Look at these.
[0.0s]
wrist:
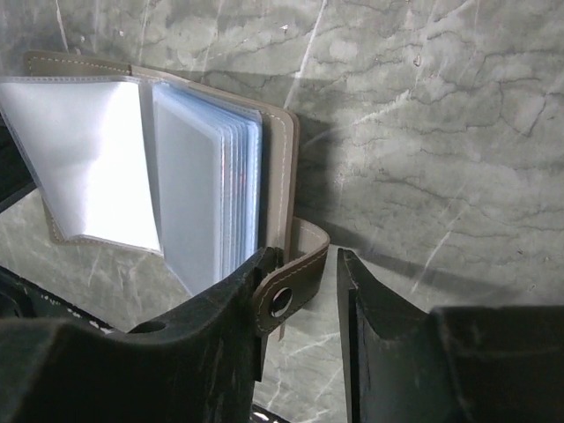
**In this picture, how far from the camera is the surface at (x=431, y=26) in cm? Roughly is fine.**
11 centimeters

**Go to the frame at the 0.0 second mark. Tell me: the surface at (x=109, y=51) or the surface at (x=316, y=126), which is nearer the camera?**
The surface at (x=316, y=126)

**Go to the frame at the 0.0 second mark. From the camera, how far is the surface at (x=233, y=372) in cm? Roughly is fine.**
8 centimeters

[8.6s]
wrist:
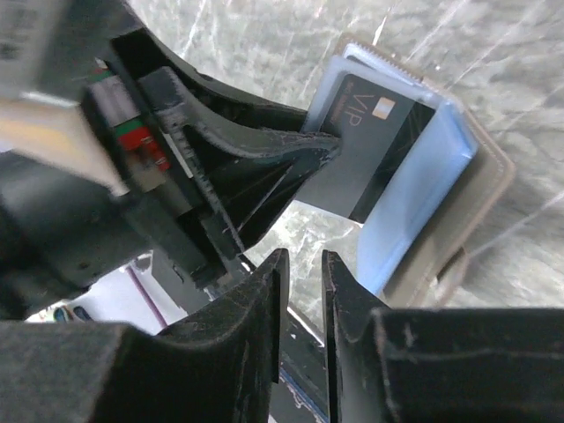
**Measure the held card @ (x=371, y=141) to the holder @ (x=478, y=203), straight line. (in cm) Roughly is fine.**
8 centimeters

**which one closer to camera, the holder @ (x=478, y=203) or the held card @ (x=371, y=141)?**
The holder

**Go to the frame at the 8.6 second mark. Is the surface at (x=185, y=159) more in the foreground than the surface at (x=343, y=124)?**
Yep

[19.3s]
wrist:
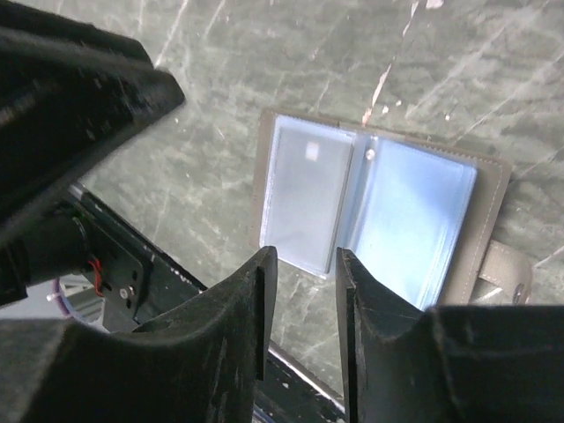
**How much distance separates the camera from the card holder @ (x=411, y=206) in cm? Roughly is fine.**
21 centimeters

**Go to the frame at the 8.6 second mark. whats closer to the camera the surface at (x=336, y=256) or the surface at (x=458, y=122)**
The surface at (x=336, y=256)

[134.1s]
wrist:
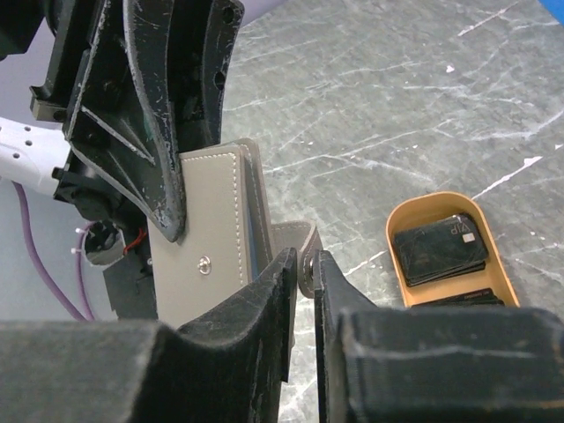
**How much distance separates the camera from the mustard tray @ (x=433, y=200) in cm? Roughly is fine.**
41 centimeters

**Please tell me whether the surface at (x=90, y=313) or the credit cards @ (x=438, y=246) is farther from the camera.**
The surface at (x=90, y=313)

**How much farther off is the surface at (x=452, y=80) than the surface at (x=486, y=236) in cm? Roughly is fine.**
13 centimeters

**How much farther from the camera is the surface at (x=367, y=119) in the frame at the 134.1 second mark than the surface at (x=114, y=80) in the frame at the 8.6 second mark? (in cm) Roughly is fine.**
40 centimeters

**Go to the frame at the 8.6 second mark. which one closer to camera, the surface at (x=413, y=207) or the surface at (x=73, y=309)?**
The surface at (x=413, y=207)

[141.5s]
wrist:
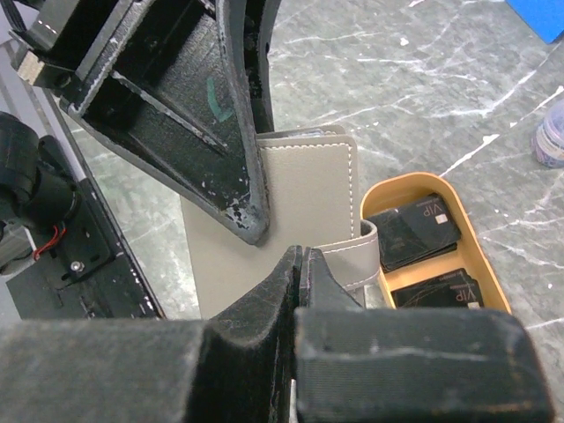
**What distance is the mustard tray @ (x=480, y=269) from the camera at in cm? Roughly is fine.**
36 centimeters

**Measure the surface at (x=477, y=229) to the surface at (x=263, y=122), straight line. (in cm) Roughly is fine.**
33 centimeters

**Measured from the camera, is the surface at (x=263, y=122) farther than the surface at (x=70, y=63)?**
Yep

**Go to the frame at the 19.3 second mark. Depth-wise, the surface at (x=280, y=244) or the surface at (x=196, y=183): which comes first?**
The surface at (x=280, y=244)

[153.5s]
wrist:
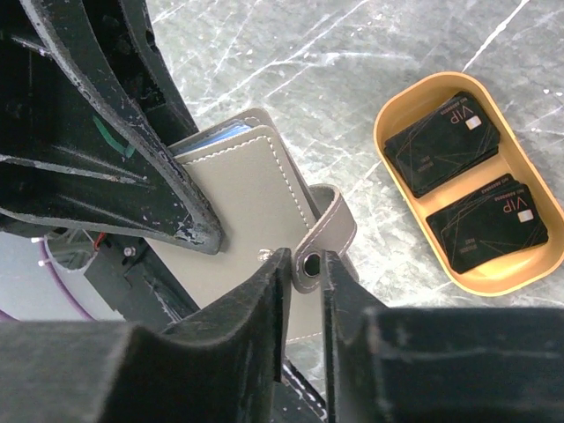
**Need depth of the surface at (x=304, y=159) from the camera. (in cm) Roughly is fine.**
40 centimeters

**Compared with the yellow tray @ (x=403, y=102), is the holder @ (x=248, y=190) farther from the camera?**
Nope

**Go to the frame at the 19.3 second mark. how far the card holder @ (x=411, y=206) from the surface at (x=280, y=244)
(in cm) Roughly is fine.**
10 centimeters

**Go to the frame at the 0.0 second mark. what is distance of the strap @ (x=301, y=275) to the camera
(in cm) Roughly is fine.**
13 centimeters

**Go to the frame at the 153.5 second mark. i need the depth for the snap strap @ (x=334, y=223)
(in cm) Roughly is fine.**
16 centimeters

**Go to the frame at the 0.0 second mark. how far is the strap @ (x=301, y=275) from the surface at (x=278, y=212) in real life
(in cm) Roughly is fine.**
3 centimeters

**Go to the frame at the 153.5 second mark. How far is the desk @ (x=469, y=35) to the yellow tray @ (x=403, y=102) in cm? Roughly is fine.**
10 centimeters

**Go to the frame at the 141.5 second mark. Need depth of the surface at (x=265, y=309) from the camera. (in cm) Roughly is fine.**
9 centimeters

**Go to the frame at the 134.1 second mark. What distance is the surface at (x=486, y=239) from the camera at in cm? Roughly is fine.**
37 centimeters

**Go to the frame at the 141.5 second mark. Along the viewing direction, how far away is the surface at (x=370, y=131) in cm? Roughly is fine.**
46 centimeters

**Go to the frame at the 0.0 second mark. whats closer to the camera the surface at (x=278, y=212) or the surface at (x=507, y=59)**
The surface at (x=507, y=59)

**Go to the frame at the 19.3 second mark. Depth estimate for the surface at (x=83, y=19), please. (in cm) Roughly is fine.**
36 centimeters

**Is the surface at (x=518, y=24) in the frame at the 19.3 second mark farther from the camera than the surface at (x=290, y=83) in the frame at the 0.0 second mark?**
Yep

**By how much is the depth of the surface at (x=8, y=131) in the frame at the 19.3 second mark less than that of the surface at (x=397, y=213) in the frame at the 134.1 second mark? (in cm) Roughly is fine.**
30 centimeters

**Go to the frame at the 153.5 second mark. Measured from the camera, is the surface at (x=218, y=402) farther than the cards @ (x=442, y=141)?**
Nope

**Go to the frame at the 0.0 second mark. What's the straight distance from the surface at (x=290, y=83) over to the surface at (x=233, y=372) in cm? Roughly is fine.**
10 centimeters

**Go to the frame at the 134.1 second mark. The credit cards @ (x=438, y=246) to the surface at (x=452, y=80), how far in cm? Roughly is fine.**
25 centimeters

